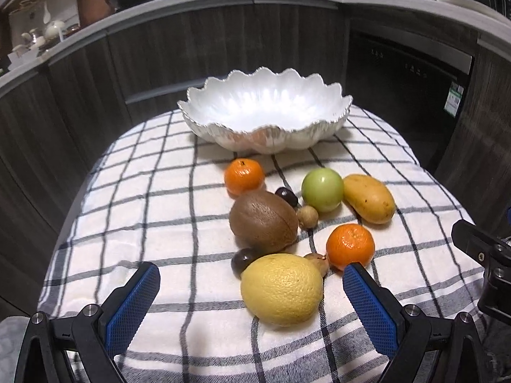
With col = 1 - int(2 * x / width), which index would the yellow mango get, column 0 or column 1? column 0
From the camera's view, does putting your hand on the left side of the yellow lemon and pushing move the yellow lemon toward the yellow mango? yes
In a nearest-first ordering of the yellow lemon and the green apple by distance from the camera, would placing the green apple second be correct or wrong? correct
